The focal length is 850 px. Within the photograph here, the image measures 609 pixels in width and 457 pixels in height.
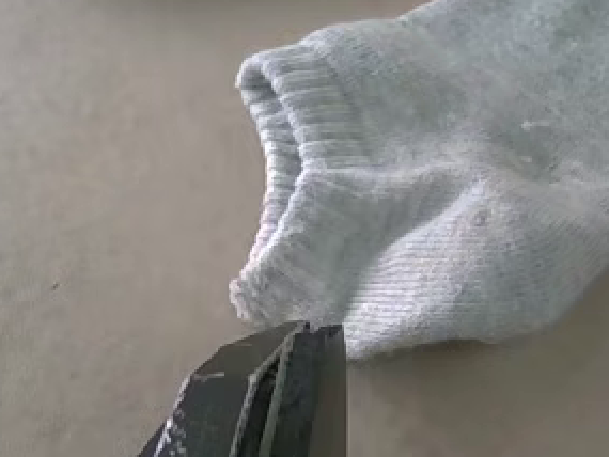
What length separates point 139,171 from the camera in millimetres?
170

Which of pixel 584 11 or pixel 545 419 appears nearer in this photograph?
pixel 545 419

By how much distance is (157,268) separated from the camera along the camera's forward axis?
0.510 feet

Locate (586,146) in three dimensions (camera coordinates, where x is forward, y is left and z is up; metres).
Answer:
(0.177, -0.061, 0.018)

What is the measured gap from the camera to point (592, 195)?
154 mm

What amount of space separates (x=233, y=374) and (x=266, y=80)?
0.11 metres

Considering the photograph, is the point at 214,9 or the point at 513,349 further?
the point at 214,9

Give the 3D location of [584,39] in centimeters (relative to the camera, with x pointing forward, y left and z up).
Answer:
(20.0, -6.7, 4.6)

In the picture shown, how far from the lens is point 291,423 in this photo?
0.07 metres

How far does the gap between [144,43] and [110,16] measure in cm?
1.3

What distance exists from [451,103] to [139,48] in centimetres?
7.0

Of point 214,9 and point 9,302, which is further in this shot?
point 214,9

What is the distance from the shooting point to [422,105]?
0.18 metres

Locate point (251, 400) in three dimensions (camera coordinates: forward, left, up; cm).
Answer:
(7.0, 0.4, -1.4)

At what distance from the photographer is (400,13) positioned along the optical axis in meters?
0.21

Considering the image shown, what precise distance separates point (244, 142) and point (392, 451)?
75 mm

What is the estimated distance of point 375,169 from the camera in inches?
6.48

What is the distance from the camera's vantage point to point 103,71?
0.19m

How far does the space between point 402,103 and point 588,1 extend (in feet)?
0.22

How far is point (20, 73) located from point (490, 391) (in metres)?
0.12

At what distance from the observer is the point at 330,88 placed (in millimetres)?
174
